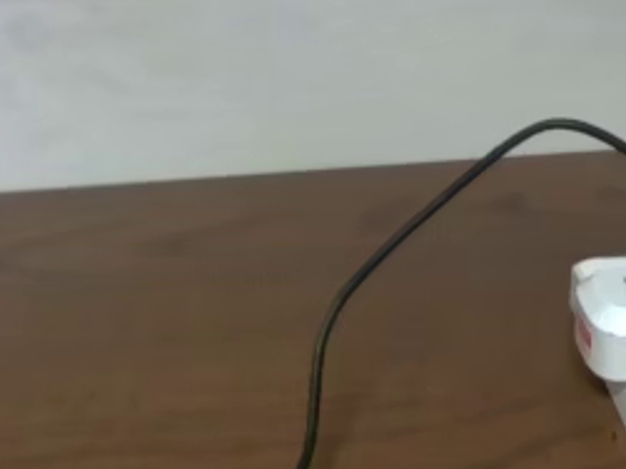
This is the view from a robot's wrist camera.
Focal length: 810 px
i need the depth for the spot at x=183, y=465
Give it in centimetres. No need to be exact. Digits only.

36

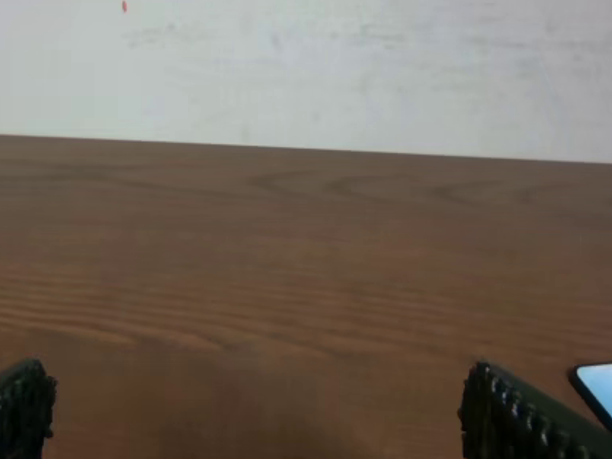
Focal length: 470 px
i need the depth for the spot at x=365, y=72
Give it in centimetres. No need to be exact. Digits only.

57

